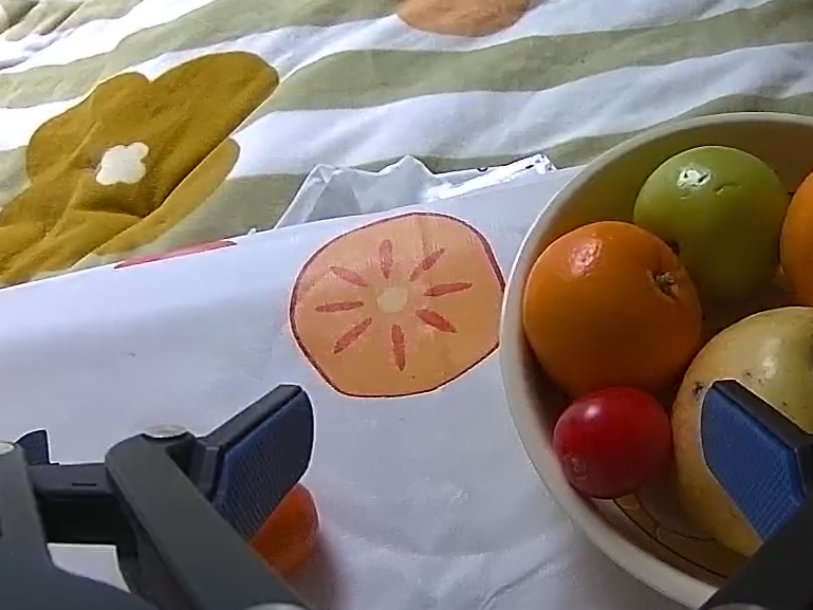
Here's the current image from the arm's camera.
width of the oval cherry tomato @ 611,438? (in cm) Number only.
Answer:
3.2
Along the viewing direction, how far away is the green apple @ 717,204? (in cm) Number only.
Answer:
25.2
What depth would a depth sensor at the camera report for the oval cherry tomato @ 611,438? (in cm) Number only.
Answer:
20.4
